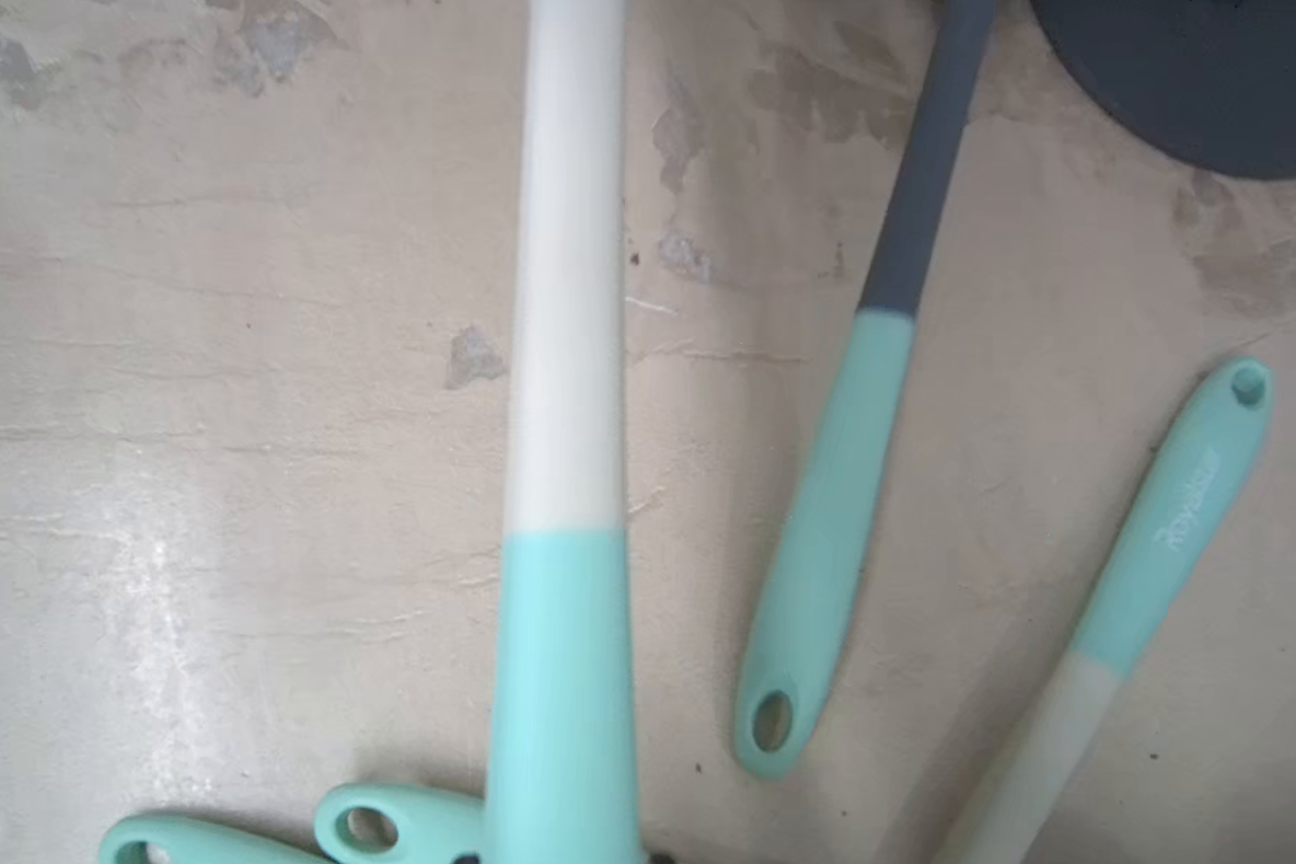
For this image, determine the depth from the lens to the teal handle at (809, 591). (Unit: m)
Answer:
Around 0.19 m.
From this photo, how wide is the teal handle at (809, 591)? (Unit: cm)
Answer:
Around 2 cm.
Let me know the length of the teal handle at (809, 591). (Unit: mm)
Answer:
Around 119 mm.
